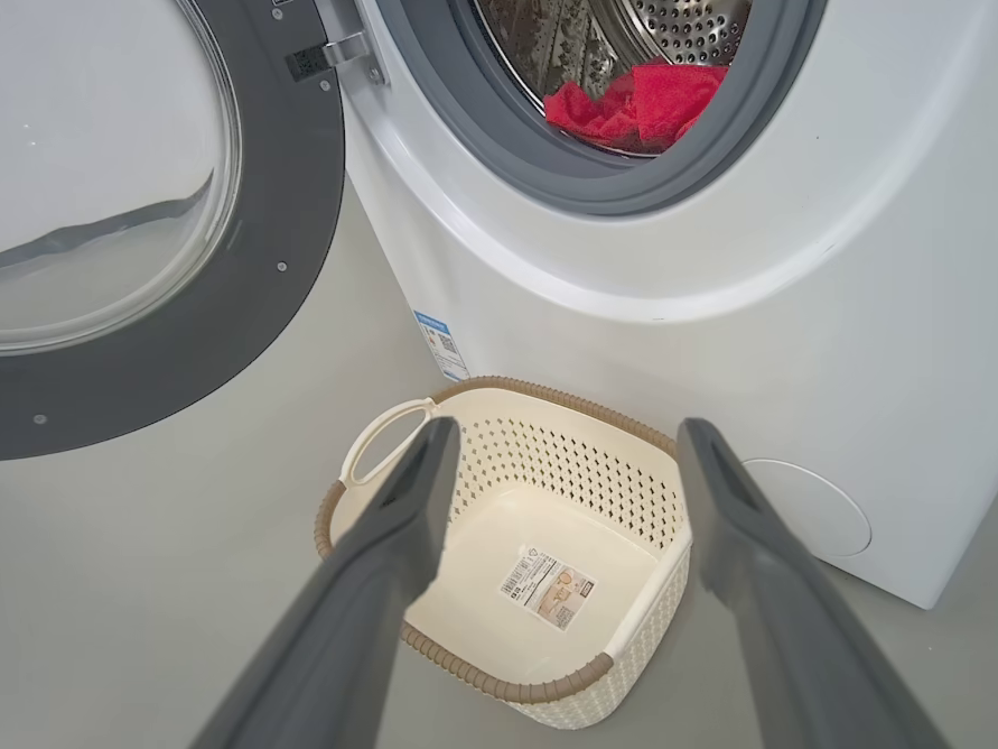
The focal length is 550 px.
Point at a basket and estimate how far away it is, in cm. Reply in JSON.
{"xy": [538, 618], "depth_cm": 45.2}
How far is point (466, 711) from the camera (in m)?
0.410
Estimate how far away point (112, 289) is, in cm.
40.4
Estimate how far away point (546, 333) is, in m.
0.486
